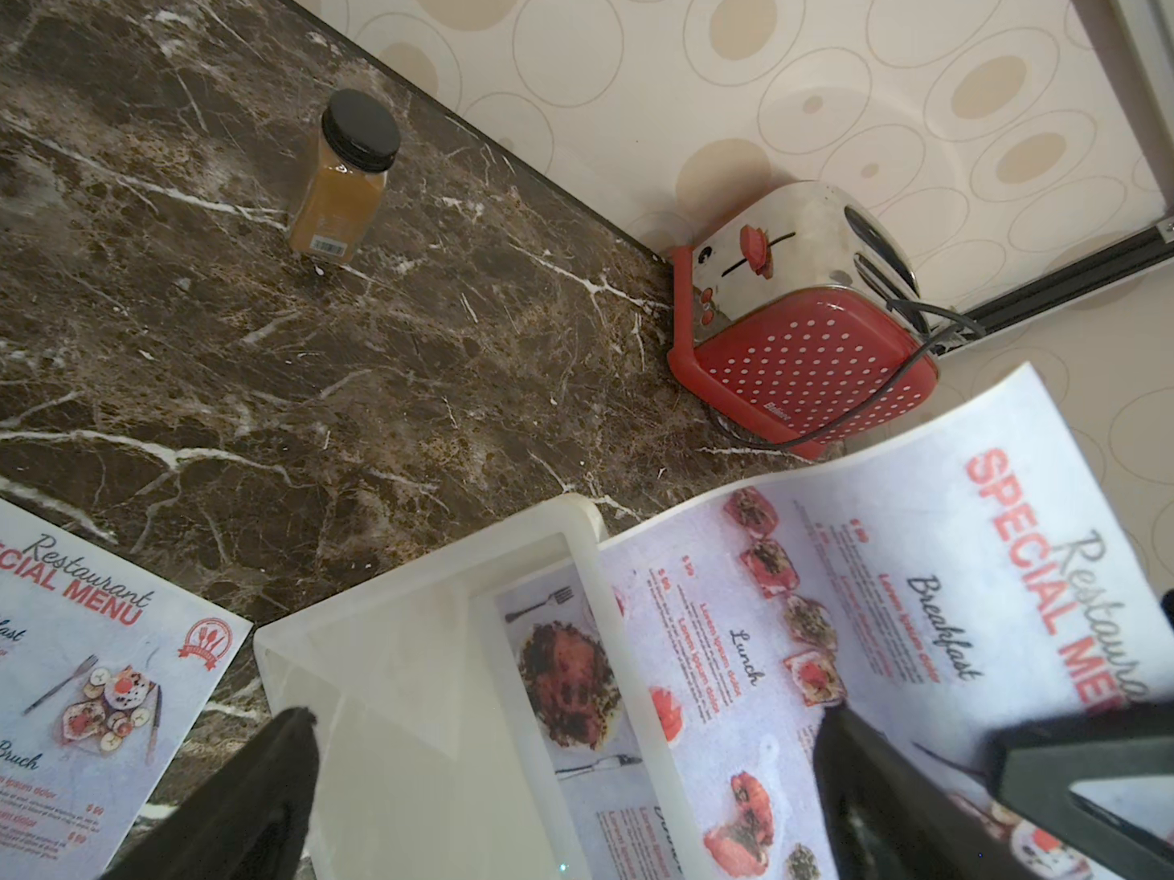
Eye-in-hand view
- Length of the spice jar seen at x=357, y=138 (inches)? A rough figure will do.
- Roughly 4 inches
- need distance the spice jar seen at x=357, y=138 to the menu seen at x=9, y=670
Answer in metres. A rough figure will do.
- Roughly 0.29 metres
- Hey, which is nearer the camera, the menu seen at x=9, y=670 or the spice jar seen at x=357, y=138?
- The menu
